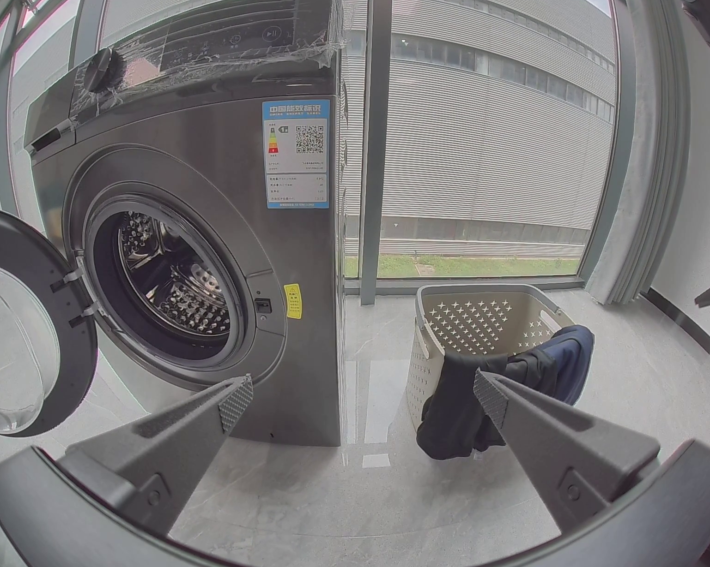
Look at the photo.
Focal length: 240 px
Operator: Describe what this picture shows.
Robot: A gripper's two jaws point toward an open front-loading washing machine and a basket with dark clothes hanging over its edge, beside large windows.
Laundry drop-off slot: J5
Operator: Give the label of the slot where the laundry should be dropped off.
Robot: J5
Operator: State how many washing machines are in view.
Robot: One
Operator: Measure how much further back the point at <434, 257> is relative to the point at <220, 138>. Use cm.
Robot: 93.9 cm.
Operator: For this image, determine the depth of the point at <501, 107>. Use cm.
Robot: 74.3 cm.
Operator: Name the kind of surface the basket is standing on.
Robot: A shiny tiled floor
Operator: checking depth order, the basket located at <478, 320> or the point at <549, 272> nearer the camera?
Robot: The basket located at <478, 320>.
